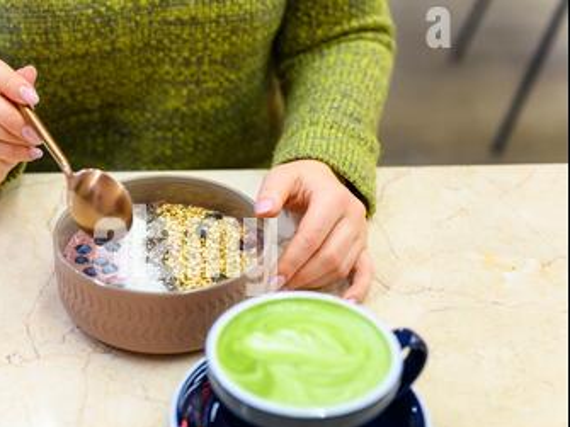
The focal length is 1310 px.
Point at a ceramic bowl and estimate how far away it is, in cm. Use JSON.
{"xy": [152, 307], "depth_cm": 84.1}
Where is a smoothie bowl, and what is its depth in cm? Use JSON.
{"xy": [160, 266], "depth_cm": 89.9}
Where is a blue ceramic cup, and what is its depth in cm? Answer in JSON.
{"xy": [317, 415], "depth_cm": 73.1}
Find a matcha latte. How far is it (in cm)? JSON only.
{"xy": [303, 352], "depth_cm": 77.1}
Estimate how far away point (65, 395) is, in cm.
85.5
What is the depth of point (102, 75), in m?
1.119
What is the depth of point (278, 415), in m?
0.735
